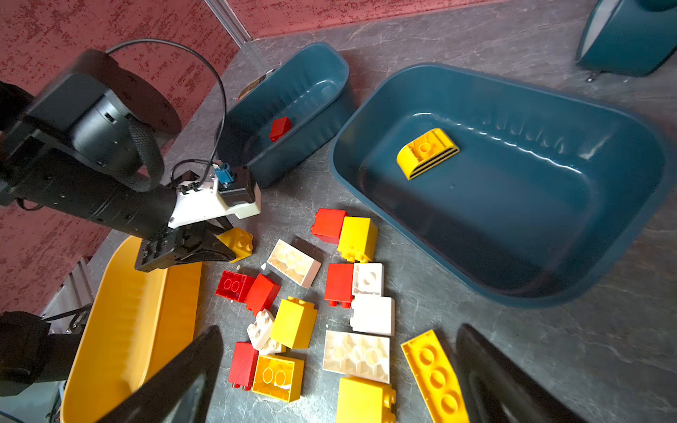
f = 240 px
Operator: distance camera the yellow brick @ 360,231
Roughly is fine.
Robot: 0.26 meters
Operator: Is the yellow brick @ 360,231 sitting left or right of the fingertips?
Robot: Right
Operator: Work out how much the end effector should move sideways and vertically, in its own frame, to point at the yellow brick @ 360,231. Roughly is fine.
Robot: Right: 0.03 meters, then down: 0.05 meters
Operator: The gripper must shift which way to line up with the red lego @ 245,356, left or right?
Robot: Left
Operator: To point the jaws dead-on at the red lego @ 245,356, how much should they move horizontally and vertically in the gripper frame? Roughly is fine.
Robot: Left: 0.10 meters, then down: 0.18 meters
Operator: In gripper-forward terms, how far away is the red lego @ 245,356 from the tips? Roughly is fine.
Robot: 0.11 meters
